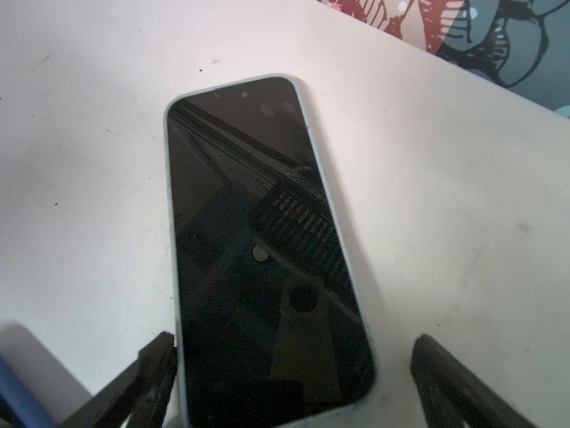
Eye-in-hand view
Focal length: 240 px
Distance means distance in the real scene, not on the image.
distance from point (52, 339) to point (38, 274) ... 3.0 cm
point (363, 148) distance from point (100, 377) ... 15.5 cm
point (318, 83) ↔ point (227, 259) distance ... 11.1 cm
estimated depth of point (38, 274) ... 11.9 cm
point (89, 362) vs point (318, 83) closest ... Point (89, 362)
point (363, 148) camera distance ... 12.9 cm
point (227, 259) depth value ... 10.6 cm
